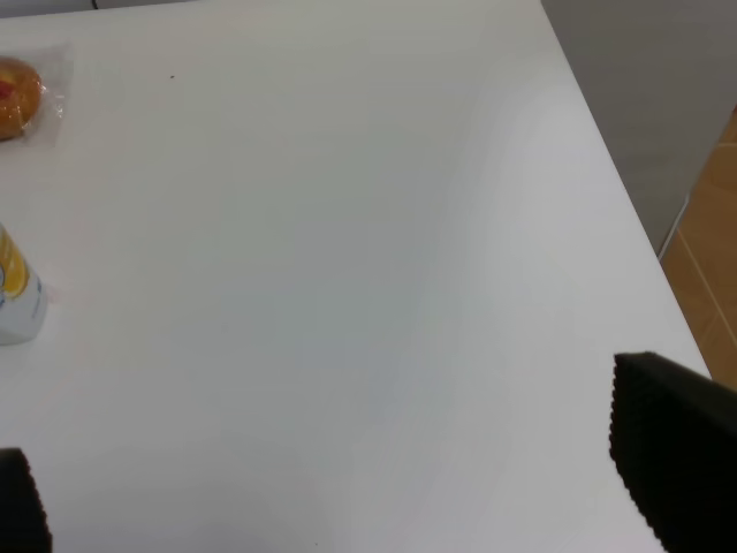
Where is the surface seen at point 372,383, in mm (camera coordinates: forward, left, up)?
(375, -4, -55)

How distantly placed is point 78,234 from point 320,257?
0.17m

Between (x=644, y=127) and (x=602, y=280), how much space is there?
42.6 centimetres

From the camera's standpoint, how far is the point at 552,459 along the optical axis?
34.1cm

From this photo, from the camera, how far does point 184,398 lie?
0.38 meters

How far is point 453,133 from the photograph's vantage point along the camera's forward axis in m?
0.50

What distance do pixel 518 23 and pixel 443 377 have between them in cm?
34.5

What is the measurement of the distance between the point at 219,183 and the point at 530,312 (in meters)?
0.23

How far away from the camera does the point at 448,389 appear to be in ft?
1.21

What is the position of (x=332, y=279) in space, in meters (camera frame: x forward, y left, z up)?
(0.423, 0.021, 0.001)

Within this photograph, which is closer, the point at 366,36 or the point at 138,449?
the point at 138,449

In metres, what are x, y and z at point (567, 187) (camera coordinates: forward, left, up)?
(0.458, -0.132, 0.062)

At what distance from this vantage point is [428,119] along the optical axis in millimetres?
512

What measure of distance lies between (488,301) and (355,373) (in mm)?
90

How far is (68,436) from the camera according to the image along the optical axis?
0.37 meters

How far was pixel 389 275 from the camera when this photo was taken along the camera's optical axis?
1.381 feet

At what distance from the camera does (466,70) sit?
1.787 feet

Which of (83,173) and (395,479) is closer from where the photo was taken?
(395,479)

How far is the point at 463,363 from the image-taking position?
14.92 inches

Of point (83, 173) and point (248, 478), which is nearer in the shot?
point (248, 478)

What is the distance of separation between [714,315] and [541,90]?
0.93 m
